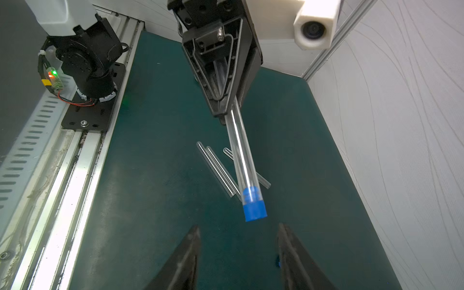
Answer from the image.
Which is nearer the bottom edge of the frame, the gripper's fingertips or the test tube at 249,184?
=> the gripper's fingertips
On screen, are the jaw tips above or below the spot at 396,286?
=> above
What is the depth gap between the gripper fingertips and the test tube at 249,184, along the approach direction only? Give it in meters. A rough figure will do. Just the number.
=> 0.03
